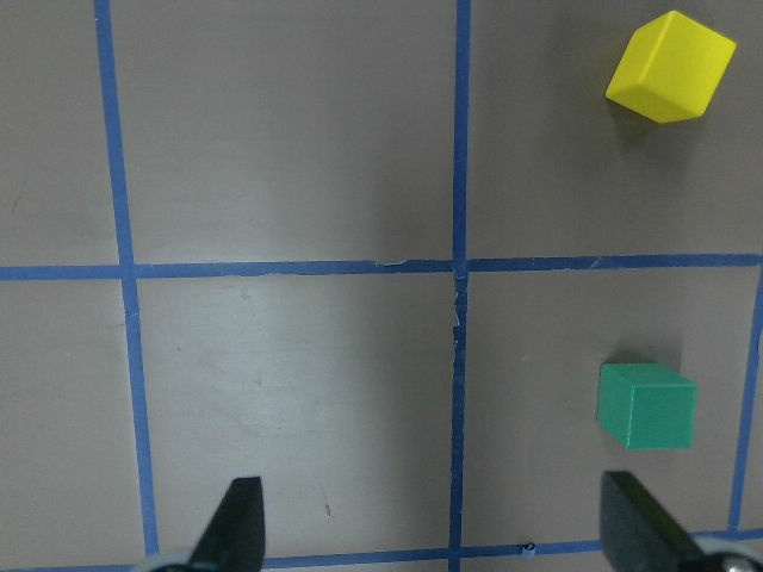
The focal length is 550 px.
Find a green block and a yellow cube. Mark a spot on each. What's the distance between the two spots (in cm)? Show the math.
Green block: at (647, 404), depth ≈ 39.0 cm
Yellow cube: at (674, 62), depth ≈ 34.8 cm
Difference across the image ≈ 22.5 cm
Depth difference = 39.0 - 34.8 = 4.2 cm
Total distance = √(difference across the image² + depth difference²) = √(22.5² + 4.2²) = 22.9 cm
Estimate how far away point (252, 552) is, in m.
0.133
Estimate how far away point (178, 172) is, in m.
0.387
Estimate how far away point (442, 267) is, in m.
0.413
